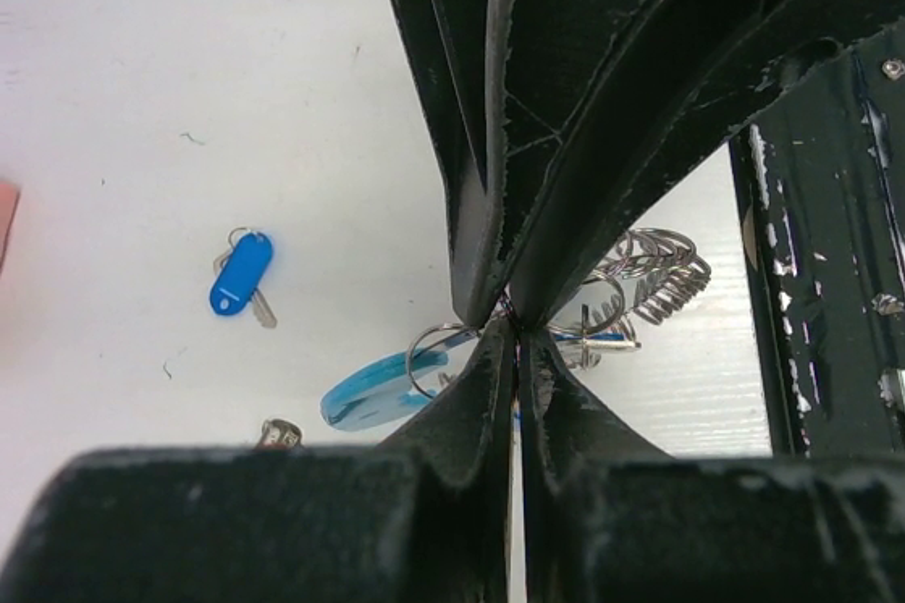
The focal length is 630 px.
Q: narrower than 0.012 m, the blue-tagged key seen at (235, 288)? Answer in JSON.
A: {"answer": false}
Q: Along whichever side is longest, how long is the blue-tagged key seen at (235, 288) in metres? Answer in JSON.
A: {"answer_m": 0.046}
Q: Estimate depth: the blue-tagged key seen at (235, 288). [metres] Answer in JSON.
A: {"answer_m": 0.335}
